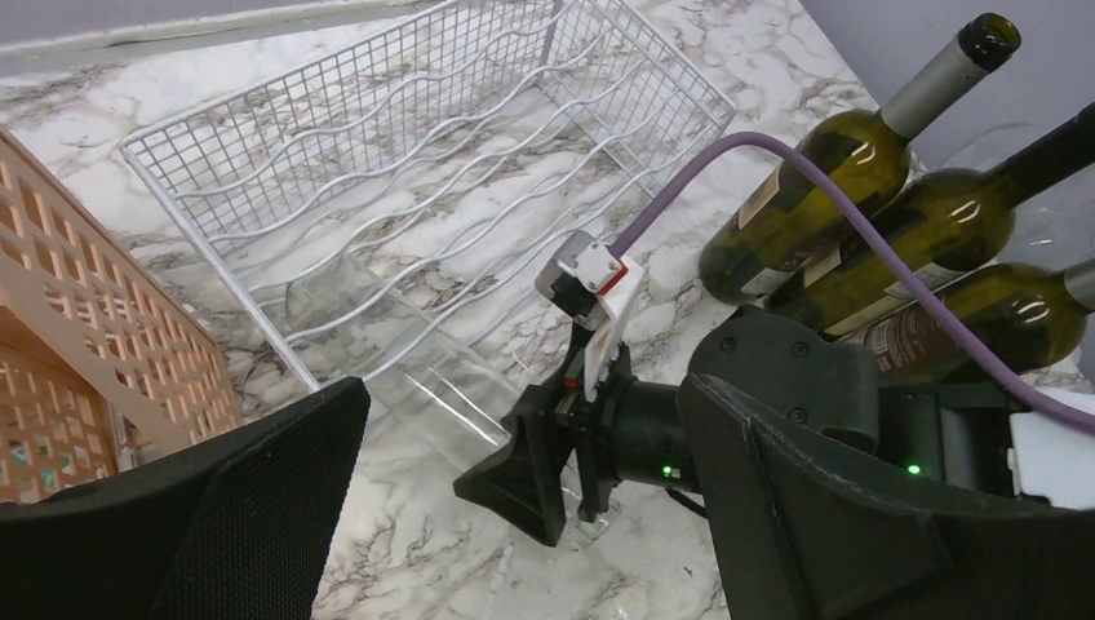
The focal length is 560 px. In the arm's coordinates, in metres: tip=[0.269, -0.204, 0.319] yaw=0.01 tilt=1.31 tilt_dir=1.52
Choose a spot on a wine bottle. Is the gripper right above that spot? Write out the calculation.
Wine bottle: pixel (1024, 306)
Going straight down, the gripper lands at: (454, 508)
Error right in the picture ~ 0.332 m
Error up in the picture ~ 0.102 m
Picture right, in the arm's axes = (cos(yaw), sin(yaw)) = (cos(0.01), sin(0.01)) = (1.000, 0.010)
Picture up, in the arm's axes = (-sin(yaw), cos(yaw)) = (-0.010, 1.000)
Move = error right * picture right + error up * picture up = 0.332 * (1.000, 0.010) + 0.102 * (-0.010, 1.000) = (0.331, 0.105) m
Target = tip + move = (0.269, -0.204) + (0.331, 0.105) = (0.600, -0.099) m
Distance to move = sqrt(0.331**2 + 0.105**2) = 0.347 m
Lined up (within 0.02 m)? 0.347 >= 0.02, so no
